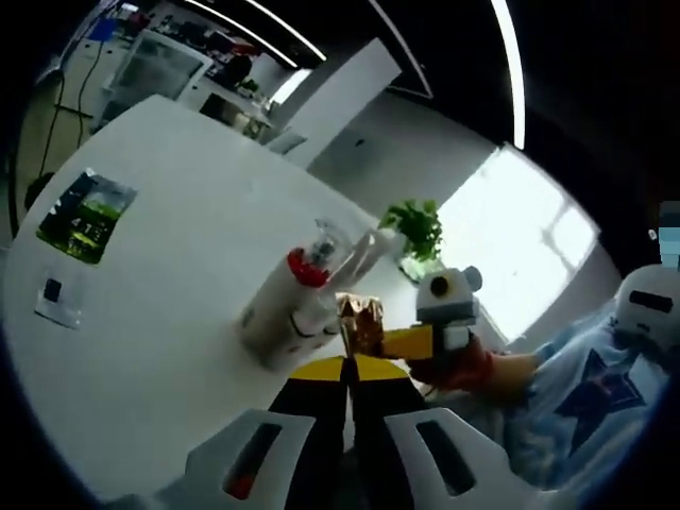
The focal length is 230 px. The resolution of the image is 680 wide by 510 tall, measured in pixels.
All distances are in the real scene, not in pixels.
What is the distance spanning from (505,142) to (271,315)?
3.359 meters

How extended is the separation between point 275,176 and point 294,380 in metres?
0.811

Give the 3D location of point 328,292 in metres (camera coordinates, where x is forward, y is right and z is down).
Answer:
(0.212, -0.014, 0.036)

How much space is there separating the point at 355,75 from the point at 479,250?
106.53 inches

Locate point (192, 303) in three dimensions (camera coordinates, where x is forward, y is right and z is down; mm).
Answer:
(213, -174, 56)

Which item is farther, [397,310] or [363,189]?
[363,189]

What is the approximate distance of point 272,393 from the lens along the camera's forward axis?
206 mm

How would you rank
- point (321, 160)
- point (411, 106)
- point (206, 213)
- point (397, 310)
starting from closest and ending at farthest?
point (206, 213), point (397, 310), point (411, 106), point (321, 160)

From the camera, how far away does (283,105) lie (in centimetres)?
259.7

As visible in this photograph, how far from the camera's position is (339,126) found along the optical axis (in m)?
2.800

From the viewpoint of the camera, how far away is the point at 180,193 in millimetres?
315

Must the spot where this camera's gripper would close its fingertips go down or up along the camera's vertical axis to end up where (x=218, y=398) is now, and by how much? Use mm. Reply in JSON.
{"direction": "down", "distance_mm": 86}

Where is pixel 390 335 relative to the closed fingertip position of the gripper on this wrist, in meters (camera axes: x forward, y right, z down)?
(0.033, 0.037, 0.009)

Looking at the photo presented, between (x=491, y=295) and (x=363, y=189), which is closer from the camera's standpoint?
(x=491, y=295)

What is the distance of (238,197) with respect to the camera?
469 mm

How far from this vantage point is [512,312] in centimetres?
192.2

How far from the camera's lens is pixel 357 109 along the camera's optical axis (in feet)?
8.903

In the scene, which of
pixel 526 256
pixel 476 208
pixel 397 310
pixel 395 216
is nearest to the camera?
pixel 397 310

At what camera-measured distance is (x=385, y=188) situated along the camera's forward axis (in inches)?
119.12

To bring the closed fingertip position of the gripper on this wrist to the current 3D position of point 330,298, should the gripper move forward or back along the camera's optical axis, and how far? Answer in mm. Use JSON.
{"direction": "forward", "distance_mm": 84}

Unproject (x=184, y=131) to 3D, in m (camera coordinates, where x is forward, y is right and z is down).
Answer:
(0.482, -0.488, -0.378)

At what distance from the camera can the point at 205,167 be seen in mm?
442

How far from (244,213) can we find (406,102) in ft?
12.711

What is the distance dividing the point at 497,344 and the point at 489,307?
17.42 inches

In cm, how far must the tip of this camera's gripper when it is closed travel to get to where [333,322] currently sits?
9.7

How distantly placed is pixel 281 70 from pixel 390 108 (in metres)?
2.694

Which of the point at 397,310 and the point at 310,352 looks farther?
the point at 397,310
